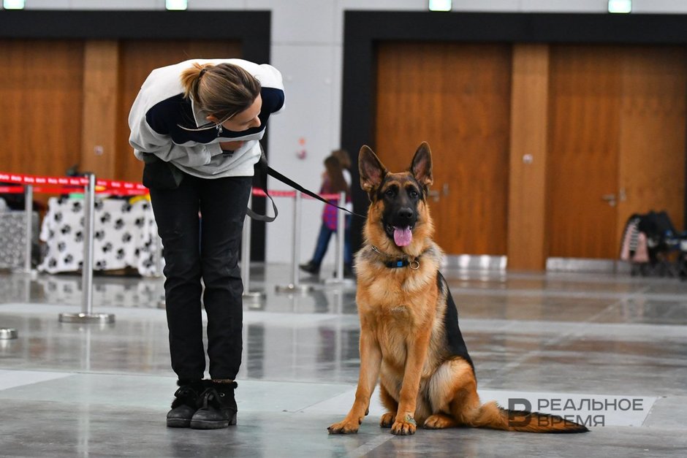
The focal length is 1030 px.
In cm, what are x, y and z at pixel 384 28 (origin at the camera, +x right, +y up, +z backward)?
(82, 397, -2030)

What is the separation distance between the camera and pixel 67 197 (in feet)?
48.5

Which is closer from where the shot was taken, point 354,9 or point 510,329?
point 510,329

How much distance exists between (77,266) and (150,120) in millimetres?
10731

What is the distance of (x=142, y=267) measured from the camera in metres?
14.1

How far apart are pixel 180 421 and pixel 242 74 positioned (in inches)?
56.8

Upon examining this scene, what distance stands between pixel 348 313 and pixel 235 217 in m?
5.41

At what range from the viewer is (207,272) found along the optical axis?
4438 mm

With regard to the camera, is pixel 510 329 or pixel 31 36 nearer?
pixel 510 329

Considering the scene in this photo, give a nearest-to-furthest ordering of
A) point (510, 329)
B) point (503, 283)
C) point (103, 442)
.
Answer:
point (103, 442)
point (510, 329)
point (503, 283)

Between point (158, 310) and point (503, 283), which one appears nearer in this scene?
point (158, 310)

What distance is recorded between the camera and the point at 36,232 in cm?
1634

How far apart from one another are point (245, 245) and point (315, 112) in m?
9.17

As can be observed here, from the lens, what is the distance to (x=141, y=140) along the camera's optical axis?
4.20 m

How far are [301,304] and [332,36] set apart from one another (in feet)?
35.1

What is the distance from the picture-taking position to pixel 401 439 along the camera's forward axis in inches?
159

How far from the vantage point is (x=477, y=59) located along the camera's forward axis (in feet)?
67.1

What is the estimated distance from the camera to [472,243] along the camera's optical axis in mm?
20562

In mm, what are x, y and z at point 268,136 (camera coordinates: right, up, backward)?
(-1497, 1855, -20516)

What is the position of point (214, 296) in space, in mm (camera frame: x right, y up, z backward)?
(-561, -292, -4461)

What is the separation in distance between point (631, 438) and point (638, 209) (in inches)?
658

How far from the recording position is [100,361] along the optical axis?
20.4 feet

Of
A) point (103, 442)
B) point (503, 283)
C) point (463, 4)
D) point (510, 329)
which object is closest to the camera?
point (103, 442)
